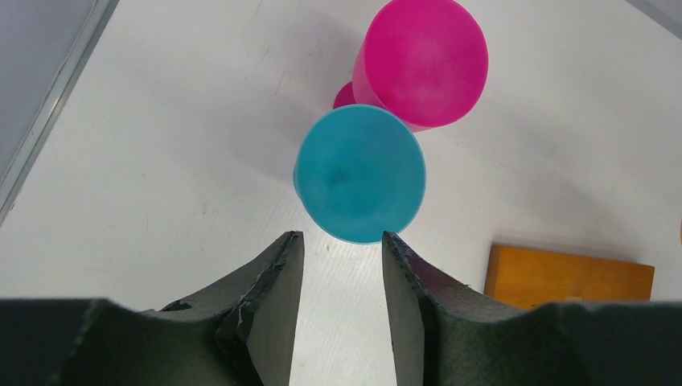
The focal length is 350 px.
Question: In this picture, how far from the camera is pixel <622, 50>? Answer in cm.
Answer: Approximately 44.3 cm.

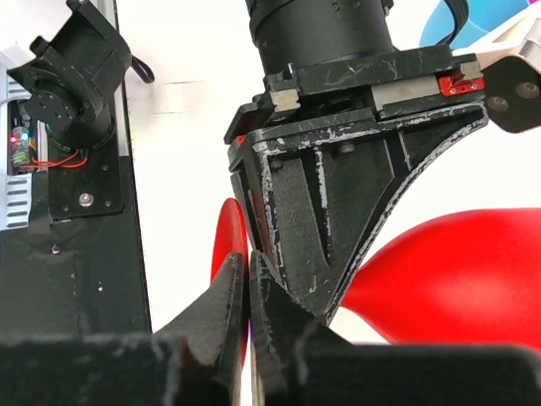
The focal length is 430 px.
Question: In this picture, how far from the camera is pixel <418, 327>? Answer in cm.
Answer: Approximately 17.5 cm.

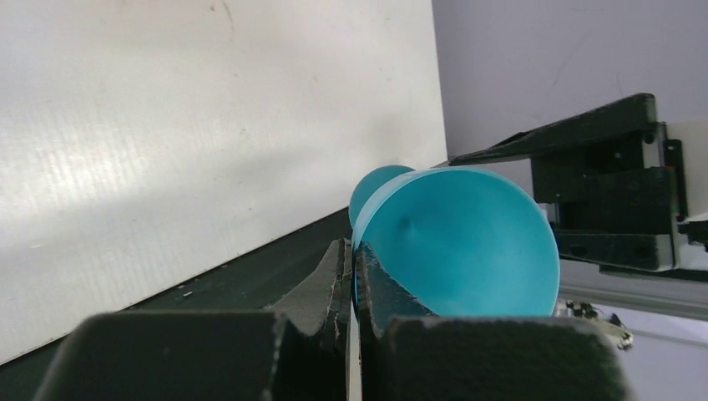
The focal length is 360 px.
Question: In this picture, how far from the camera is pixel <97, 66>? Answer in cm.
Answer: Approximately 26.5 cm.

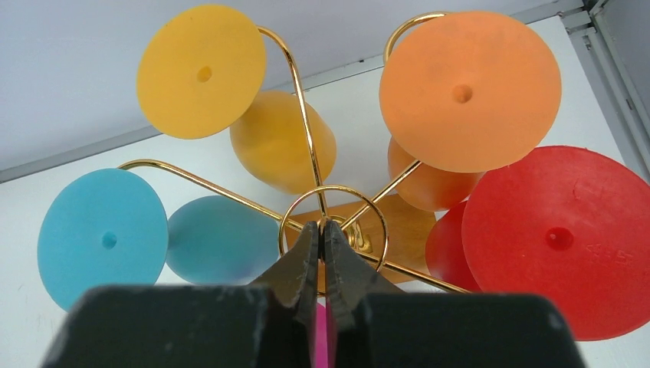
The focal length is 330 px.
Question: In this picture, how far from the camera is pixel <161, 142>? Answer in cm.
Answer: Approximately 60.7 cm.

